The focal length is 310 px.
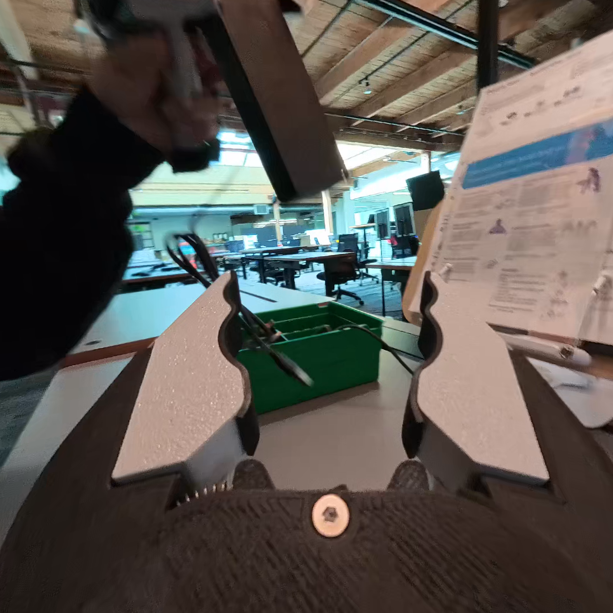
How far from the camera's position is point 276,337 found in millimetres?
499

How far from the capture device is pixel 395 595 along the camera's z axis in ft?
0.138

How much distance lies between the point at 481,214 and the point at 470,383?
18.24 inches

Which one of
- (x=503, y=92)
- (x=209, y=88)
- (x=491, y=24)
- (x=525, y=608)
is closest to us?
(x=525, y=608)

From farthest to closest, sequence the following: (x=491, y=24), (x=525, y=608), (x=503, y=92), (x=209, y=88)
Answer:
(x=491, y=24) > (x=503, y=92) > (x=209, y=88) > (x=525, y=608)

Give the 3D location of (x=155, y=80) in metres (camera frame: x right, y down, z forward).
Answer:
(-0.110, -0.167, 0.235)

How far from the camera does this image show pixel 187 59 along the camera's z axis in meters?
0.198

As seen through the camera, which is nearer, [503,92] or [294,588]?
[294,588]

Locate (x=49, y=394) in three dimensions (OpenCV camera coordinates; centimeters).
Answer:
(-45.2, 15.4, 60.2)

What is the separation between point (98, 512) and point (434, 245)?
0.539 metres

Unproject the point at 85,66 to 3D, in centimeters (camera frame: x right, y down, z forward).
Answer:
(-286.8, -316.8, 427.7)

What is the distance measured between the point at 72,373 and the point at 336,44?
4999 mm

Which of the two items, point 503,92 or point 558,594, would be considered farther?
point 503,92

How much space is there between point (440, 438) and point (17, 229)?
14.80 inches

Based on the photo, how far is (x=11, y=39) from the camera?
333.9 cm

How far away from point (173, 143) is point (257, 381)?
29.3cm

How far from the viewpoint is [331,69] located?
4.611 m

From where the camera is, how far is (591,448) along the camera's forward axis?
0.060 m

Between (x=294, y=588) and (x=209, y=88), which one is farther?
(x=209, y=88)

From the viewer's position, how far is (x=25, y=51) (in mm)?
3588

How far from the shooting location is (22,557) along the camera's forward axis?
0.053 meters

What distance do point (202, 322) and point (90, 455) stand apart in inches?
1.69

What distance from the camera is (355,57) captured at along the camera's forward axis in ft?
13.647
